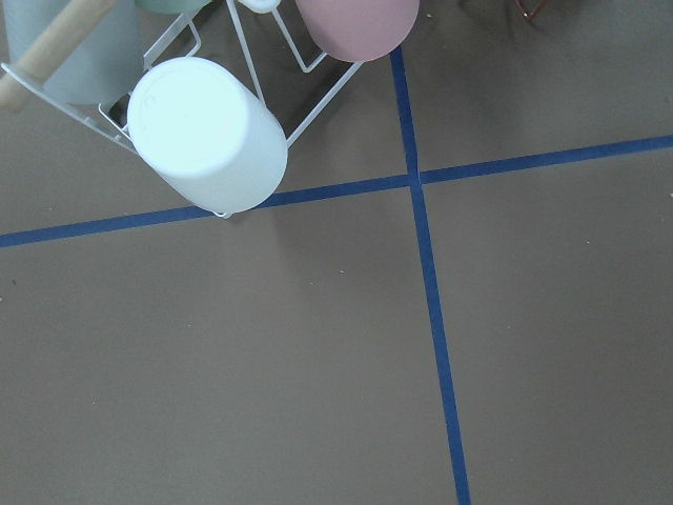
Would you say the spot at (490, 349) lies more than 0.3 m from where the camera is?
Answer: yes
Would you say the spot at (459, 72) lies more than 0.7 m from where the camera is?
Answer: no
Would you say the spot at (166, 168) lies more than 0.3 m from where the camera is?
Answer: no
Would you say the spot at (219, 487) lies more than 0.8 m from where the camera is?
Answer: no
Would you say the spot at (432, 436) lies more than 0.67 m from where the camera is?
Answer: no
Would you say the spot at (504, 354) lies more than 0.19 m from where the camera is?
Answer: yes
